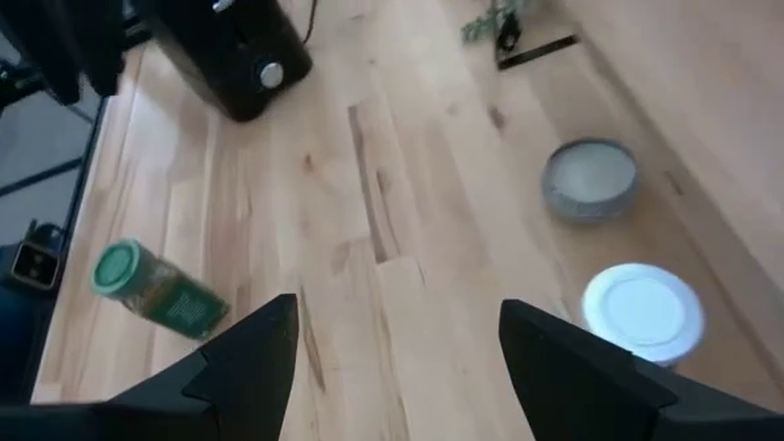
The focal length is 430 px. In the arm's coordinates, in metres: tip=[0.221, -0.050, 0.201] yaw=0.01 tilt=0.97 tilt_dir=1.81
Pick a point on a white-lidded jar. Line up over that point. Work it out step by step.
White-lidded jar: pixel (646, 312)
Where the gripper would land: (478, 437)
Error right in the image ≈ 0.084 m
Error up in the image ≈ 0.030 m
Image right, in the arm's axes = (cos(yaw), sin(yaw)) = (cos(0.01), sin(0.01)) = (1.000, 0.010)
Image up, in the arm's axes = (-sin(yaw), cos(yaw)) = (-0.010, 1.000)
Move = error right * image right + error up * image up = 0.084 * (1.000, 0.010) + 0.030 * (-0.010, 1.000) = (0.084, 0.031) m
Target = tip + move = (0.221, -0.050) + (0.084, 0.031) = (0.305, -0.019) m
Length of the move = sqrt(0.084^2 + 0.031^2) = 0.090 m
Lined up already (within 0.02 m)? 0.090 >= 0.02, so no
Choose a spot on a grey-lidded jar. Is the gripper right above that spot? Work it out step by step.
Grey-lidded jar: pixel (588, 178)
Where the gripper would land: (478, 437)
Error right in the image ≈ 0.102 m
Error up in the image ≈ 0.157 m
Image right, in the arm's axes = (cos(yaw), sin(yaw)) = (cos(0.01), sin(0.01)) = (1.000, 0.010)
Image up, in the arm's axes = (-sin(yaw), cos(yaw)) = (-0.010, 1.000)
Move = error right * image right + error up * image up = 0.102 * (1.000, 0.010) + 0.157 * (-0.010, 1.000) = (0.100, 0.158) m
Target = tip + move = (0.221, -0.050) + (0.100, 0.158) = (0.321, 0.108) m
Length of the move = sqrt(0.100^2 + 0.158^2) = 0.187 m
Lined up (within 0.02 m)? 0.187 >= 0.02, so no
